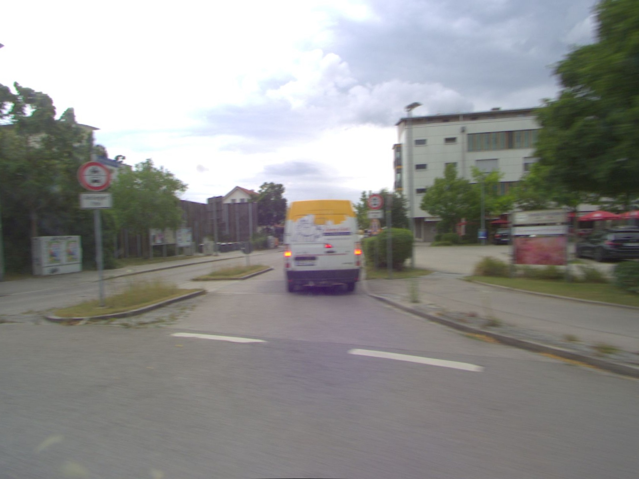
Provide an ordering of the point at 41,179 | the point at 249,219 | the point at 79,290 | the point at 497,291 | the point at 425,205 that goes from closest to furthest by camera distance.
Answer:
1. the point at 497,291
2. the point at 79,290
3. the point at 41,179
4. the point at 425,205
5. the point at 249,219

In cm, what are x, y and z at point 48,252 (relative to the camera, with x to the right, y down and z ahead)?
(-1137, 52, 1582)

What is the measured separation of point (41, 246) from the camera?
51.4 feet

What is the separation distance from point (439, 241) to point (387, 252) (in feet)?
90.7

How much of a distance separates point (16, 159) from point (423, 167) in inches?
1789

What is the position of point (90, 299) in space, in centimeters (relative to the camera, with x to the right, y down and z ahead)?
(-589, 148, 975)

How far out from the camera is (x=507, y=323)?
20.5 feet

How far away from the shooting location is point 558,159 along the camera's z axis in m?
8.44

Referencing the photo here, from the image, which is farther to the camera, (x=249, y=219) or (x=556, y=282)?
(x=249, y=219)

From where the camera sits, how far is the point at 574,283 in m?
10.9

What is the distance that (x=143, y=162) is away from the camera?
86.3 feet

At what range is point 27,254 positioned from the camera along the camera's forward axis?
17732 millimetres

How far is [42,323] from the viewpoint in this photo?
6735 millimetres

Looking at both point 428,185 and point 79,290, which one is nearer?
point 79,290

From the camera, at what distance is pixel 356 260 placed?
10.2 metres

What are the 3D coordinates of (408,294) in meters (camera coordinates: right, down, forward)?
(2.11, 1.27, 9.45)

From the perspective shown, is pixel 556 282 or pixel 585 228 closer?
pixel 556 282

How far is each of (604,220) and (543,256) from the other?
38079 mm

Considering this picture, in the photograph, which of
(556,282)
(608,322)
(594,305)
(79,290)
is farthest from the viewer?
(79,290)

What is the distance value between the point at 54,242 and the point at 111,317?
11723mm

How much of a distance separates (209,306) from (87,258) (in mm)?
13393

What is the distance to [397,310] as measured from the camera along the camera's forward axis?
26.3ft

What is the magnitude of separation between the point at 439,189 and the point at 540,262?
27.5 meters
